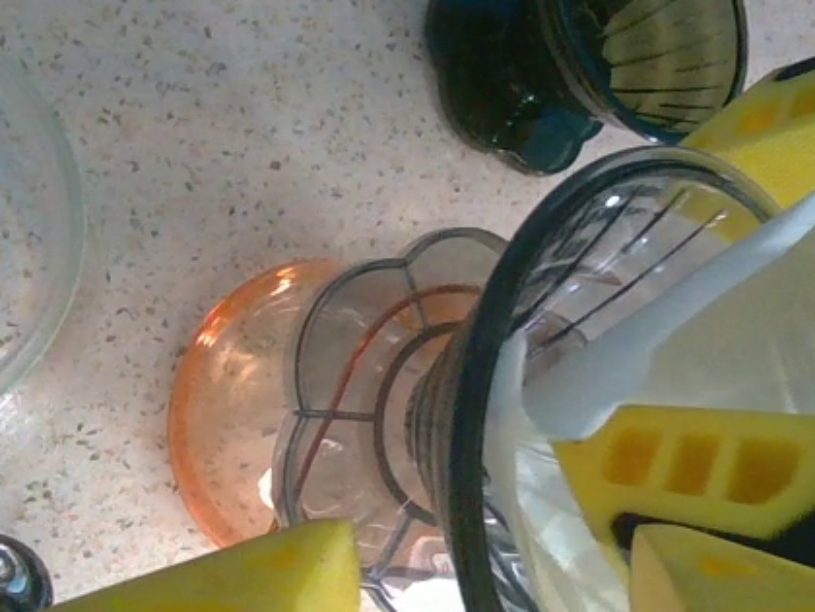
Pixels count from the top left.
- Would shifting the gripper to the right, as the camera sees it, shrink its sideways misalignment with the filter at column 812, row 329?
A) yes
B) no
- A
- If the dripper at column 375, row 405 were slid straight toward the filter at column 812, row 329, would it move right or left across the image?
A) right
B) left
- A
